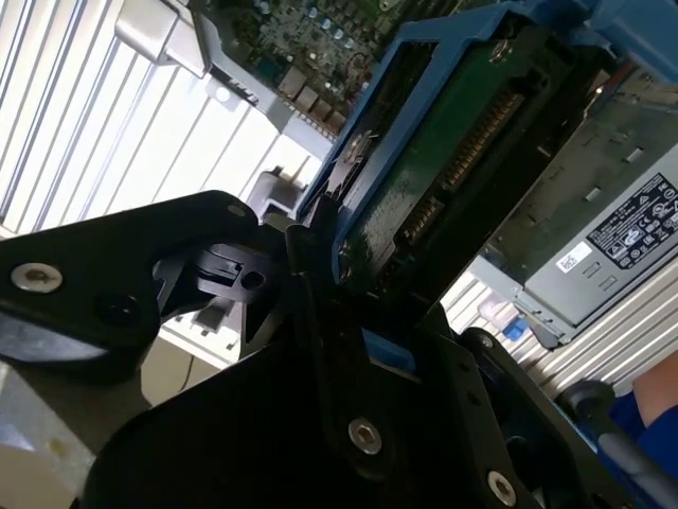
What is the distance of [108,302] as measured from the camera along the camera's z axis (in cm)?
7.0

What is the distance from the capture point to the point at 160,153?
462 millimetres

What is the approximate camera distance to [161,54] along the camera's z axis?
268 millimetres

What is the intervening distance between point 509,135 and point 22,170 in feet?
1.839

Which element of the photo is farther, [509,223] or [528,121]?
[509,223]

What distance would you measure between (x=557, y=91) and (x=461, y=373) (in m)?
0.064

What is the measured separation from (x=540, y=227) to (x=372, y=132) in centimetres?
26.3

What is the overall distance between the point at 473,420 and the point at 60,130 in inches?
20.66

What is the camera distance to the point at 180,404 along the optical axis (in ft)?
0.217

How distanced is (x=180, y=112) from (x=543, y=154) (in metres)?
0.426

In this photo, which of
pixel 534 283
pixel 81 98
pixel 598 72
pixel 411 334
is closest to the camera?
pixel 598 72

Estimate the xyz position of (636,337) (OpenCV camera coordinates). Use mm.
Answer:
(413, 119, 573)

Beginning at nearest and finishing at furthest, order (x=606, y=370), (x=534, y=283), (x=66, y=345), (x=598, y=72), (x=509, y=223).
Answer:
(x=66, y=345), (x=598, y=72), (x=534, y=283), (x=509, y=223), (x=606, y=370)

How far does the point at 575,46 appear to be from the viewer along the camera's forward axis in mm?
85

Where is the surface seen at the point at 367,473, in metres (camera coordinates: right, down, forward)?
(0.004, 0.032, 0.061)

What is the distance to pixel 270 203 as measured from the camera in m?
0.449

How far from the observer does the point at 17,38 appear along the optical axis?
0.416m

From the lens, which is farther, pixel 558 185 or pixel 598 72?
pixel 558 185

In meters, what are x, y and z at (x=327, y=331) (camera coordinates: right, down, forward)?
(-0.002, 0.016, 0.086)

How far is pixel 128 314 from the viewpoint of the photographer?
0.070m

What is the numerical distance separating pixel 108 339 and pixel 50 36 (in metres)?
0.485

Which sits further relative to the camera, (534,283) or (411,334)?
(534,283)

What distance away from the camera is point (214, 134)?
0.450 meters
